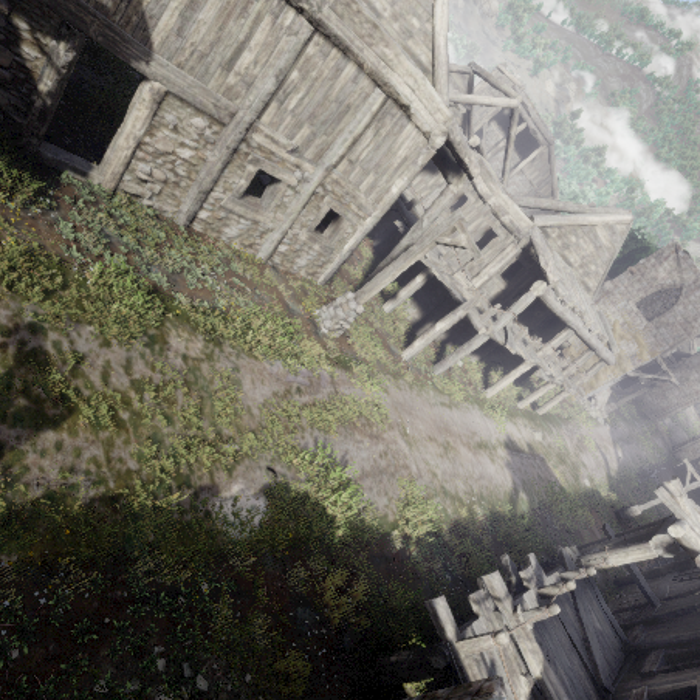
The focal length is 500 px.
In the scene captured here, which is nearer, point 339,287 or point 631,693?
point 631,693

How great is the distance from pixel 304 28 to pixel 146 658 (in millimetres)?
10541

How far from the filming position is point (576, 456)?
92.3 feet

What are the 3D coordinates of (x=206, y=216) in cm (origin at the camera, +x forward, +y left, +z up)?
(1191, 336, 314)

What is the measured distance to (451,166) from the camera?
1479 centimetres

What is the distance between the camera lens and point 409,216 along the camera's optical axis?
19090 millimetres

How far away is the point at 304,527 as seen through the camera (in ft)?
28.5

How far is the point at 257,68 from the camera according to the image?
983 centimetres

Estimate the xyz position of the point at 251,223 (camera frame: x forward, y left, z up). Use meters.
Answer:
(12.60, 2.44, 3.14)

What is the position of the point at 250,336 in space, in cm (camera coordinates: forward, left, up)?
(1083, 215, 27)

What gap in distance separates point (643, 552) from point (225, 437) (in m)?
10.4

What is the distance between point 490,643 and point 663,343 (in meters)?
32.3

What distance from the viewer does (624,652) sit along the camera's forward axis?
1140 centimetres

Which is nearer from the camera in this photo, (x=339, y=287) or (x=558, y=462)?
(x=339, y=287)

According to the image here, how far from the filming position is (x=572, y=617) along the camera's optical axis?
1052 cm

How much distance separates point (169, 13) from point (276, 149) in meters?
3.28

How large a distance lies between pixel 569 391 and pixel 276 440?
64.4 feet

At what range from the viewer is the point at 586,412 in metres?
33.7

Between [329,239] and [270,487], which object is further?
[329,239]

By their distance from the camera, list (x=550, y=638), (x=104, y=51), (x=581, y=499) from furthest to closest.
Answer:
1. (x=581, y=499)
2. (x=104, y=51)
3. (x=550, y=638)

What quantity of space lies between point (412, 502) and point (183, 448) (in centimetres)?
621

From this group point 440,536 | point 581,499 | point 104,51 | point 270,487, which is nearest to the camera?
point 270,487

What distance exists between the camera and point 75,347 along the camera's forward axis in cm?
750
